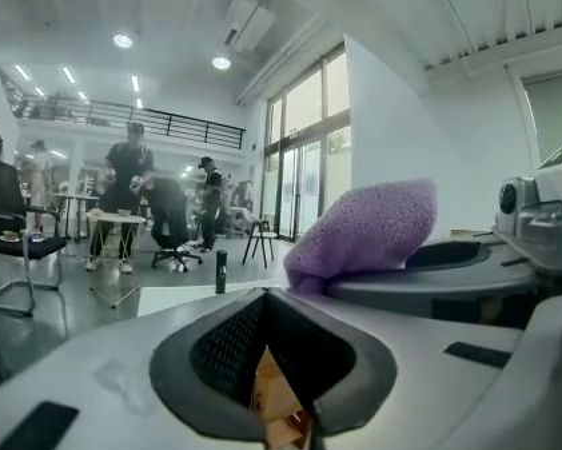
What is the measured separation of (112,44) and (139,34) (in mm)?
897

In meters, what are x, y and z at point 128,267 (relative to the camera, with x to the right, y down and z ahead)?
(-1.608, 0.517, 1.838)

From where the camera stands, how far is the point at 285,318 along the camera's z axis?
94 mm

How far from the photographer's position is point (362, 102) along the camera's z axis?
102.60 inches

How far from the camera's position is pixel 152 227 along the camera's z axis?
202.6cm

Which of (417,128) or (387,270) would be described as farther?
(417,128)

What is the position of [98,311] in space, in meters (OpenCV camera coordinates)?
(-1.228, 0.660, 1.054)

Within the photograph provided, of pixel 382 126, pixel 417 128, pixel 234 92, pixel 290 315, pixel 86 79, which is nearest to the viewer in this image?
pixel 290 315

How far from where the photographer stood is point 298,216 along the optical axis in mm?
4469

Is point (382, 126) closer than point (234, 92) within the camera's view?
Yes

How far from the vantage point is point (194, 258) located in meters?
2.634

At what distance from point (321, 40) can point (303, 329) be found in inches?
197.08

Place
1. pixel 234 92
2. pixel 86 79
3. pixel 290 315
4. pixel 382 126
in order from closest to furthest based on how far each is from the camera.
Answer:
pixel 290 315 → pixel 382 126 → pixel 86 79 → pixel 234 92

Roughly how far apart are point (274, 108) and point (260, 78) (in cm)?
96.5

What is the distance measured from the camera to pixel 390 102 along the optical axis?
224.8cm

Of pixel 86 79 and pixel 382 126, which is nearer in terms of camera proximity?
pixel 382 126

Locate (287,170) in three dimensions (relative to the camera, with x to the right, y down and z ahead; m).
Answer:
(0.174, -1.316, 4.735)

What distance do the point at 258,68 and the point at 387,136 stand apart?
4.195m

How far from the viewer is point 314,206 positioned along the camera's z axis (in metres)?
4.055

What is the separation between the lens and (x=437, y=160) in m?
1.913

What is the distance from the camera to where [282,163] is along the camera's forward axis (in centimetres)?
489.0

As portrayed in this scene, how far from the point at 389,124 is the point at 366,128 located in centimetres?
36.6

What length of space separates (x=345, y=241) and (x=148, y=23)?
568.4cm
